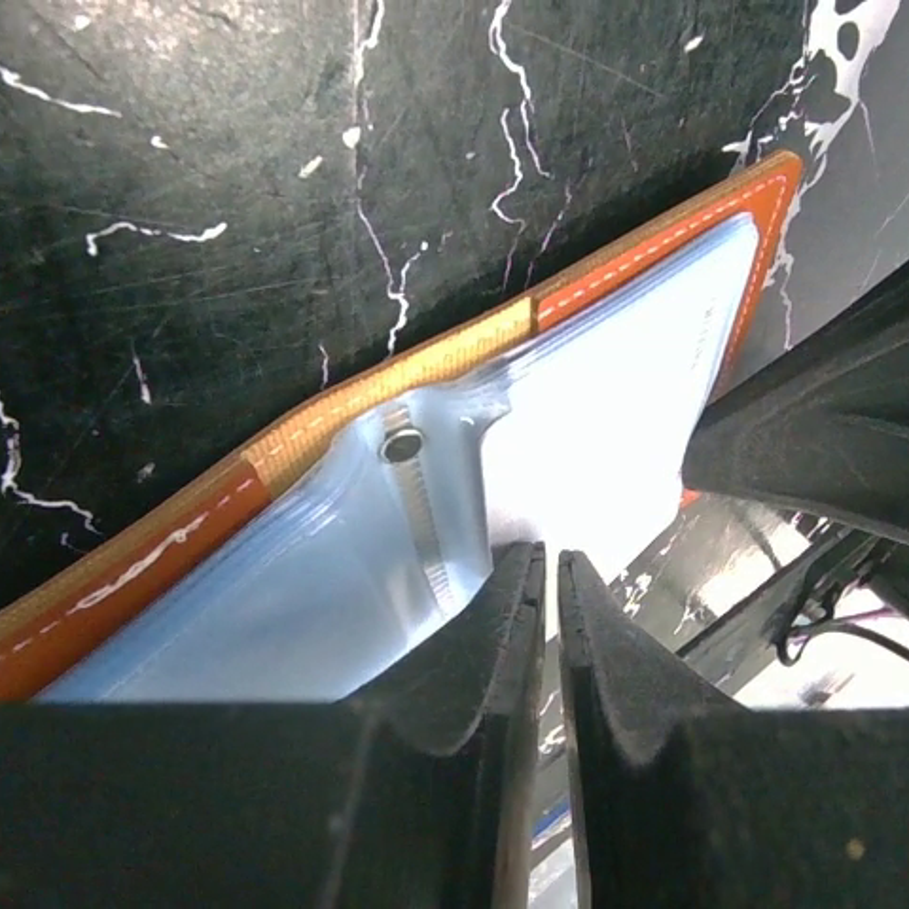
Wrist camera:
[request] Is the holder at 339,408 positioned to the left or right of the gripper in this frame?
[reply] left
